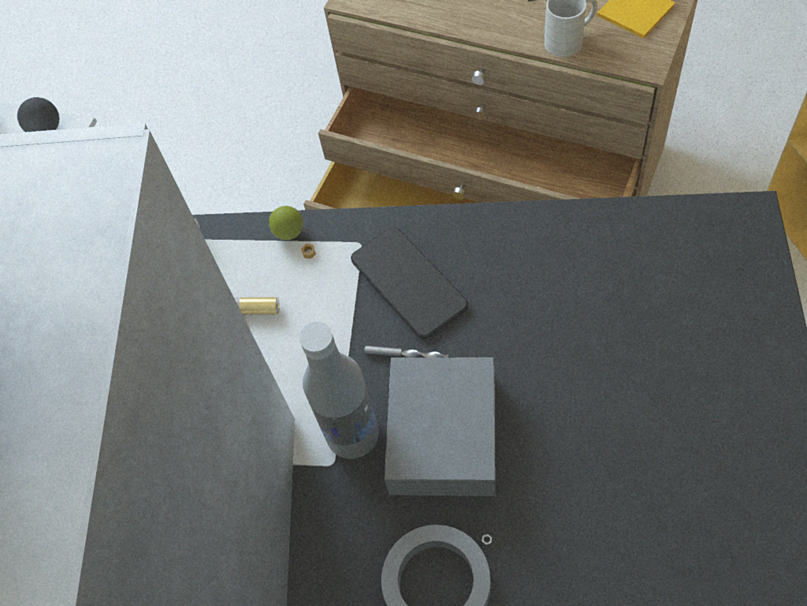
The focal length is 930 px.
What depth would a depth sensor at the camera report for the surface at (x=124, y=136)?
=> Roughly 0.618 m
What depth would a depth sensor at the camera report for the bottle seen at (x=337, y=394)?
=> Roughly 0.888 m
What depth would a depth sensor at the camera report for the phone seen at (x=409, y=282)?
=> Roughly 1.114 m
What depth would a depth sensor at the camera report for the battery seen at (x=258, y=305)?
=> Roughly 1.104 m
